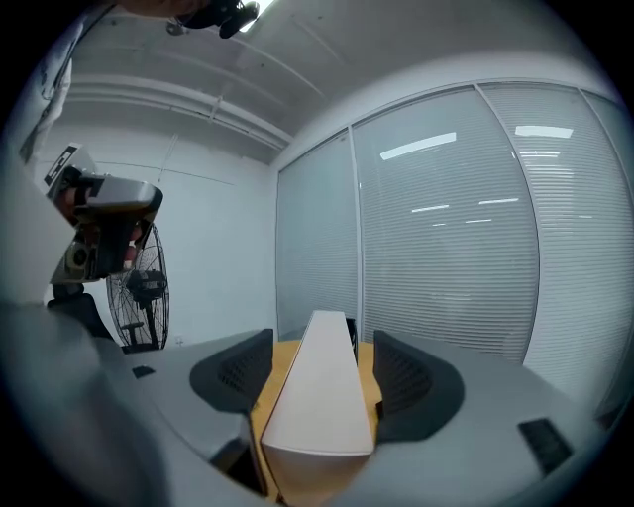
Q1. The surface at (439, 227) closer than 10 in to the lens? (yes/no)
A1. No.

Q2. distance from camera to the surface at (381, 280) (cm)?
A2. Its depth is about 94.8 cm.

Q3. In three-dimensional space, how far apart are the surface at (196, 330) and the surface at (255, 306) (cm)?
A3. roughly 73.0 cm

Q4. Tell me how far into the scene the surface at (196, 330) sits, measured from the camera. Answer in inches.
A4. 48.4 in.

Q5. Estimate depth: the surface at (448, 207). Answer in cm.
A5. Estimated at 67.5 cm.

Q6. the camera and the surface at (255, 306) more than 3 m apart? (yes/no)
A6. No.

